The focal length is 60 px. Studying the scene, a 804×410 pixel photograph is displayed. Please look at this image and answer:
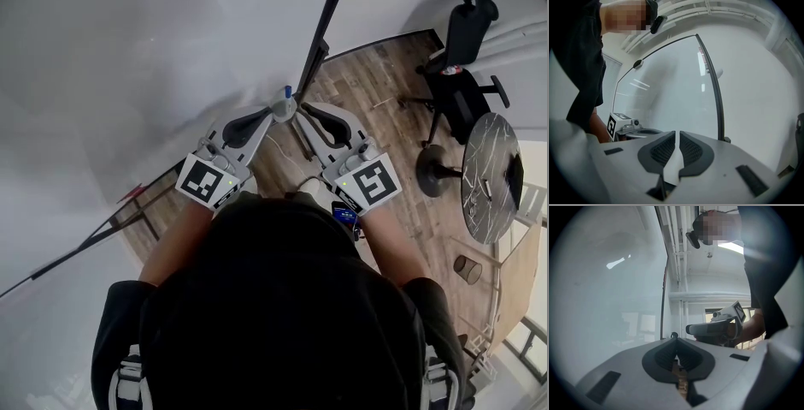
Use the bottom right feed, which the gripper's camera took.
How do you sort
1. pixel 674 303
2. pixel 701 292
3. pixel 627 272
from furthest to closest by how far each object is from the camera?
pixel 674 303 > pixel 701 292 > pixel 627 272

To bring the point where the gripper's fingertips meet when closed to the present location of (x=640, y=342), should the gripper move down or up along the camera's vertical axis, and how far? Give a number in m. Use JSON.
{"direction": "down", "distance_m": 0.029}

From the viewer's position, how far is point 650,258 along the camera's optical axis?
160 millimetres

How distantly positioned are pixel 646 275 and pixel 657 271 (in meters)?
0.094

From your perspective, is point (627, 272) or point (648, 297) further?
point (648, 297)

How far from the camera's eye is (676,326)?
192.5 centimetres

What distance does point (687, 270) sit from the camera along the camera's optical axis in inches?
85.60

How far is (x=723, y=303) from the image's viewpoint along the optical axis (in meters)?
2.103

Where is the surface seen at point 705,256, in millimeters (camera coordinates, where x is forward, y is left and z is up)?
(1598, -999, 1797)

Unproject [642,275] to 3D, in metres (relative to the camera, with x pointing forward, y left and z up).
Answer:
(0.130, 0.089, 0.085)

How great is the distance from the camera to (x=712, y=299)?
2.020 meters

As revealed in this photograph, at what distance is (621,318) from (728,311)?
0.255 m

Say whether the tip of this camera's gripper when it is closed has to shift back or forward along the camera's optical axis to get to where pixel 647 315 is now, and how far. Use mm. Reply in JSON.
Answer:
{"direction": "forward", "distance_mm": 55}

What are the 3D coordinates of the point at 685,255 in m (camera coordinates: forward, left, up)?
(1.194, -0.205, 1.297)

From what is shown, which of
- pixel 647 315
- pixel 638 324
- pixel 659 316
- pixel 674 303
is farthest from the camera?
pixel 674 303

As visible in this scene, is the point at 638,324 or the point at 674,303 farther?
the point at 674,303

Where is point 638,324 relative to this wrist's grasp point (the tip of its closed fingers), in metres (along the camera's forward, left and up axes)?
(0.013, 0.096, 0.015)

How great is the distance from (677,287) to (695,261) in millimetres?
1205

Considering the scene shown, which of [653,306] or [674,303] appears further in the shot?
[674,303]

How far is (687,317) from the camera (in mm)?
1840

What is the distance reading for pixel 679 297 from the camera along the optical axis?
1.733 metres

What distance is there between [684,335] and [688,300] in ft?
3.653

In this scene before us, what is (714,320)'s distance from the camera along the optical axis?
18.5 cm

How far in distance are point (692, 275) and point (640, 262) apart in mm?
2588

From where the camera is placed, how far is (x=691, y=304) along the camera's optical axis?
2109 millimetres

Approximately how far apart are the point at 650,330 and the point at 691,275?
8.585 feet

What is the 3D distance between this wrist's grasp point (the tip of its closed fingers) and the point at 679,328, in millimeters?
1750
